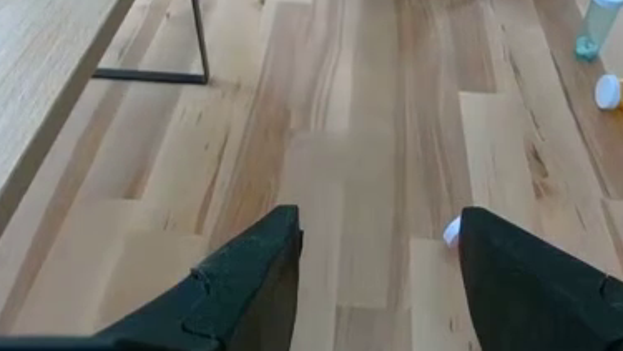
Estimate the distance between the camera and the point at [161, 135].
399 millimeters
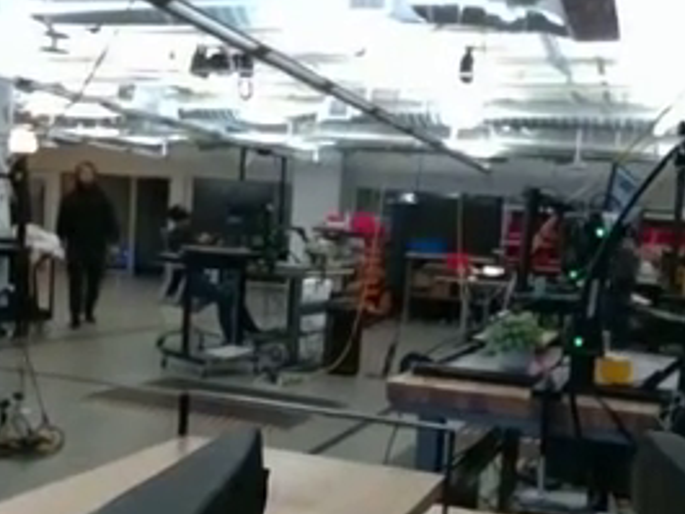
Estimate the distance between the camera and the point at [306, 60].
5175 millimeters
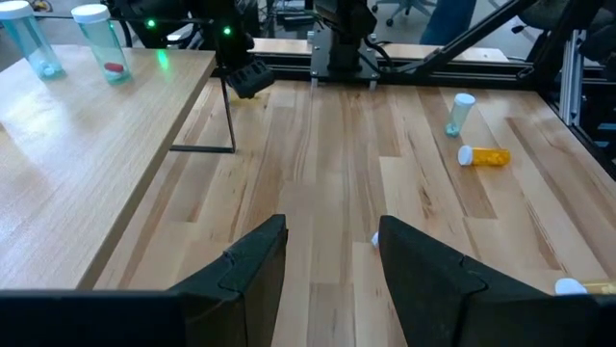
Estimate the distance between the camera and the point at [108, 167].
206 millimeters
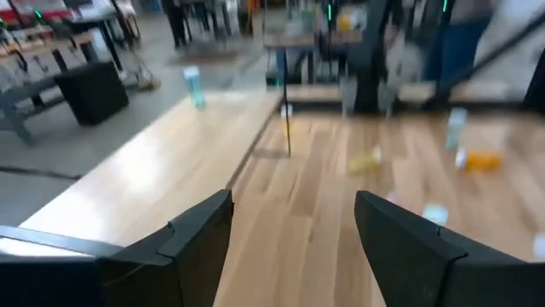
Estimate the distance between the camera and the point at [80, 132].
2912 millimeters
